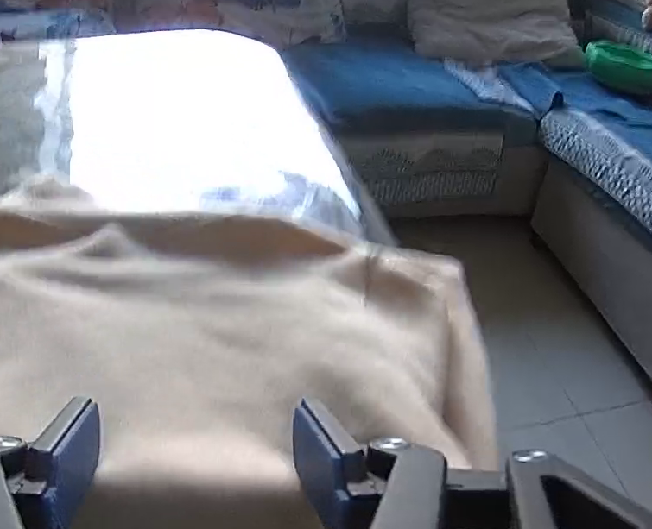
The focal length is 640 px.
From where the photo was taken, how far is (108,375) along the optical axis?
177mm

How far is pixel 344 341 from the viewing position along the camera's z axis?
198mm

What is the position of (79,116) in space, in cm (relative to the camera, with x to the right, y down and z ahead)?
(-15.9, -9.8, 39.0)

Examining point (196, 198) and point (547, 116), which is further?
point (547, 116)

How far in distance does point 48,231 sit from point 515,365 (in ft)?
3.759

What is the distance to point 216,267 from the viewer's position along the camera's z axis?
233 mm

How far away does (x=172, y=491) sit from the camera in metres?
0.146

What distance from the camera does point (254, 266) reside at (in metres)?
0.235

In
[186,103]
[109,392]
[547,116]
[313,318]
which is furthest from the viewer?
[547,116]

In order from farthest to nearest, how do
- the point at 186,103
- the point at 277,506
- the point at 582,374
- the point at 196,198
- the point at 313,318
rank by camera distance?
the point at 582,374 → the point at 186,103 → the point at 196,198 → the point at 313,318 → the point at 277,506

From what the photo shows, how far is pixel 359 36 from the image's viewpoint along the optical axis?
1.866 metres

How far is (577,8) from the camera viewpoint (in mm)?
2001

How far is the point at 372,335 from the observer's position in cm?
20.2

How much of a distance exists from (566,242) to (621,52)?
732 millimetres

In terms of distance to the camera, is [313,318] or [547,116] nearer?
[313,318]

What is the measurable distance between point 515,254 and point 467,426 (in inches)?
57.82

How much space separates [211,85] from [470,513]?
1.383ft

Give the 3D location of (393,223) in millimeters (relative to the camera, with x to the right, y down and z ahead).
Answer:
(169, -102, 1593)

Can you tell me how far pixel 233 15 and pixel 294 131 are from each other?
142.1 centimetres

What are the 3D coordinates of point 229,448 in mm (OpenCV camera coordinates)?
(-24, 48, 161)

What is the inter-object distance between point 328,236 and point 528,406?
1026mm

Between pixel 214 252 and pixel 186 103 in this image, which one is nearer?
pixel 214 252

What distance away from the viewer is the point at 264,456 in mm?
159
